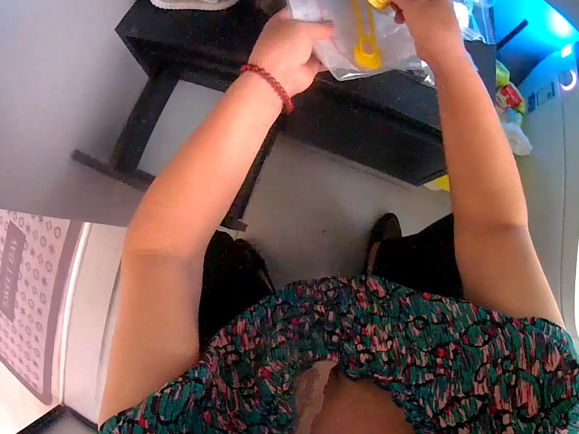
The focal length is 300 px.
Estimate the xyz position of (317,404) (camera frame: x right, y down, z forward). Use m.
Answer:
(0.018, 0.137, 0.182)

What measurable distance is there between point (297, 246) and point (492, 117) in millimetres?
577

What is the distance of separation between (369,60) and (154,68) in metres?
0.38

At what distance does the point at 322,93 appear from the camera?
2.282ft

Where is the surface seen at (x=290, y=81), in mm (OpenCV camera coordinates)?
(0, -123, 248)

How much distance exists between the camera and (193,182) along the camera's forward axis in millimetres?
243

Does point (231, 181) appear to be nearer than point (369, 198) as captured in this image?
Yes

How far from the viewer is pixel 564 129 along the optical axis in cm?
39.3

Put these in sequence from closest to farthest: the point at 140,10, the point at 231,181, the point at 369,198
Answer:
the point at 231,181, the point at 140,10, the point at 369,198

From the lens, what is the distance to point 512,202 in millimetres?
239

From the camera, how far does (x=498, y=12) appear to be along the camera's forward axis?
1.368ft

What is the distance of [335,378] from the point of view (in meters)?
0.21

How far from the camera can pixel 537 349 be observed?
132 millimetres

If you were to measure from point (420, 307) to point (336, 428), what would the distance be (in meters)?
0.14

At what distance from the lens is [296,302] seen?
11.48 inches

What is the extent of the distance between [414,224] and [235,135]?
609 mm

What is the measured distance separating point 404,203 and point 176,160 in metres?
0.63

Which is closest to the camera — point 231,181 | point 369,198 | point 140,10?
point 231,181

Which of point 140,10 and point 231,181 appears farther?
point 140,10

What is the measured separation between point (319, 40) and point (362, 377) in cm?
31.7

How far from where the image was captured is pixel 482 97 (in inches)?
8.48

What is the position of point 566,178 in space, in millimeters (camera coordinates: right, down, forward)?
(539, -64, 378)
